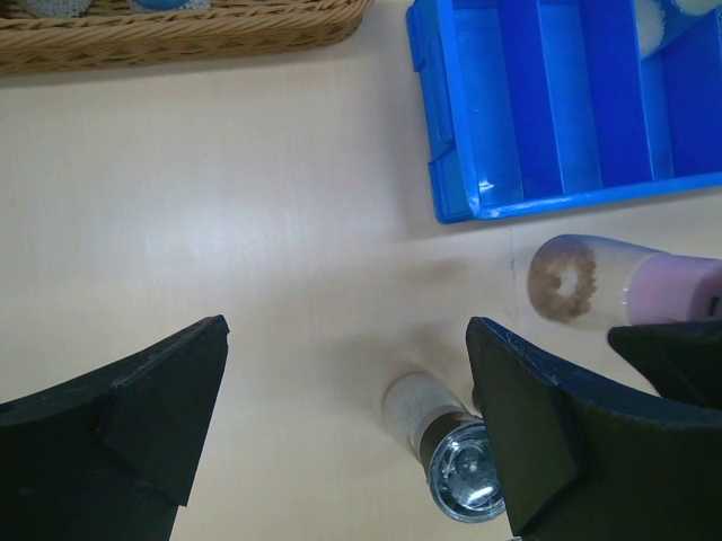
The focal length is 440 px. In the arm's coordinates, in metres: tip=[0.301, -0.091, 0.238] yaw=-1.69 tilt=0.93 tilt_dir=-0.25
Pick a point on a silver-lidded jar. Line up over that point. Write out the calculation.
Silver-lidded jar: pixel (426, 419)
Where the gripper would land: (310, 304)
Offset right in the picture: about 0.075 m
Offset up in the picture: about -0.078 m
Picture right, in the arm's axes = (cos(yaw), sin(yaw)) = (cos(-1.69), sin(-1.69)) = (-0.119, -0.993)
Picture up, in the arm's axes = (-sin(yaw), cos(yaw)) = (0.993, -0.119)
Move = offset right * picture right + offset up * picture up = 0.075 * (-0.119, -0.993) + (-0.078) * (0.993, -0.119) = (-0.086, -0.065) m
Goal = tip + move = (0.301, -0.091) + (-0.086, -0.065) = (0.215, -0.156) m
Length of the move = sqrt((-0.086)^2 + (-0.065)^2) = 0.108 m
Lined up already (within 0.02 m)? 0.108 >= 0.02, so no
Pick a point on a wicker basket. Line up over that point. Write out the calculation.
Wicker basket: pixel (114, 36)
Where the gripper would land: (310, 304)
Offset right in the picture: about -0.133 m
Offset up in the picture: about 0.179 m
Picture right, in the arm's axes = (cos(yaw), sin(yaw)) = (cos(-1.69), sin(-1.69)) = (-0.119, -0.993)
Picture up, in the arm's axes = (-sin(yaw), cos(yaw)) = (0.993, -0.119)
Move = offset right * picture right + offset up * picture up = -0.133 * (-0.119, -0.993) + 0.179 * (0.993, -0.119) = (0.194, 0.111) m
Goal = tip + move = (0.301, -0.091) + (0.194, 0.111) = (0.495, 0.020) m
Length of the move = sqrt(0.194^2 + 0.111^2) = 0.224 m
Lined up already (within 0.02 m)? 0.224 >= 0.02, so no
